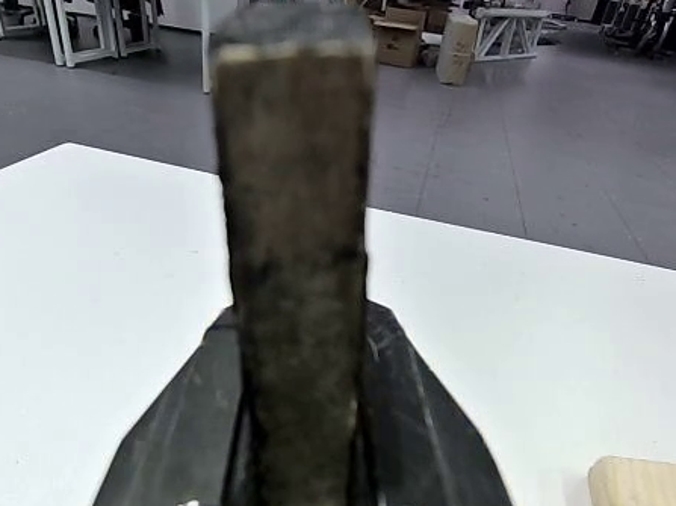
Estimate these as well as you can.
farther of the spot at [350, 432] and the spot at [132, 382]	spot at [132, 382]
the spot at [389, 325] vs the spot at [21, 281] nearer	spot at [389, 325]
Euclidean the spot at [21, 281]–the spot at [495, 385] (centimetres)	28.3
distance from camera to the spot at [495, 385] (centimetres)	24.1
